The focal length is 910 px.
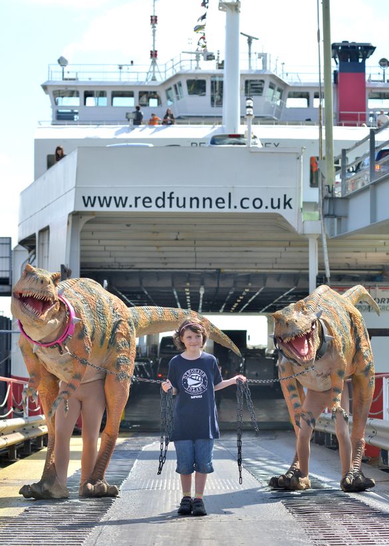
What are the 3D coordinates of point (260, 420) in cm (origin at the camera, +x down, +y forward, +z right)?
(370, 2267, 166)

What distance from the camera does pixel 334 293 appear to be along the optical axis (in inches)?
380

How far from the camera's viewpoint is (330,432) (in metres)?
13.4

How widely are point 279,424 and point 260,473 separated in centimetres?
1145

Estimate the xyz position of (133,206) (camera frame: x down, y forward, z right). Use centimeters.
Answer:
(-148, 2003, -134)

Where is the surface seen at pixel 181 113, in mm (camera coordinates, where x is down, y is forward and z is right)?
(-6824, 38656, -539)

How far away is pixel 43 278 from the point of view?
7336 millimetres

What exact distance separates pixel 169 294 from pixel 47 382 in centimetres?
2682

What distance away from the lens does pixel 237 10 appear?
87.4 ft

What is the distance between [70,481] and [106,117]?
32880 mm

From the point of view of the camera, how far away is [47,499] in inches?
312

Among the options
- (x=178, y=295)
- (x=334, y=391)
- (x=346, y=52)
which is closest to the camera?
(x=334, y=391)

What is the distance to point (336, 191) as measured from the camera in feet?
67.3

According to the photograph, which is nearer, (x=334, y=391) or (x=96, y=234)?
(x=334, y=391)

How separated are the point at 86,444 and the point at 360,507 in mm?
2579

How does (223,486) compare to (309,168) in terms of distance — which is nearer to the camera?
(223,486)

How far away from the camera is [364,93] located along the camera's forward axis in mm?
41250

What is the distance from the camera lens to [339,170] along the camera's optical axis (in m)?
22.1

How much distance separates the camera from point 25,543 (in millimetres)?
5988

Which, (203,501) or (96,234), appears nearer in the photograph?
(203,501)

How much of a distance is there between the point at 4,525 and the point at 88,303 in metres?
2.45

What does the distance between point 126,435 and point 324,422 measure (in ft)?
18.5

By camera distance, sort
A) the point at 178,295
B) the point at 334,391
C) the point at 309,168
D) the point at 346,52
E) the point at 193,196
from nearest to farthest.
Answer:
the point at 334,391 < the point at 193,196 < the point at 309,168 < the point at 178,295 < the point at 346,52
